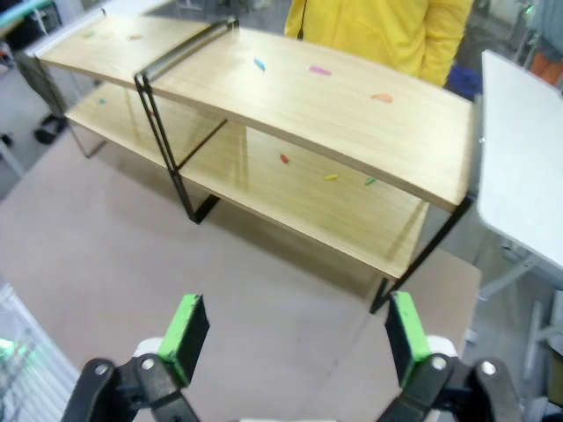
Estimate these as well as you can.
1. How far is it from the spot at pixel [454, 342] over to the spot at pixel [171, 397]? In centimeters, please.
61 centimeters
2. The spot at pixel [454, 342] — depth? In centimeters, please.
52 centimeters
3. What is the depth value of the spot at pixel [420, 279]? In centimeters, please.
60 centimeters
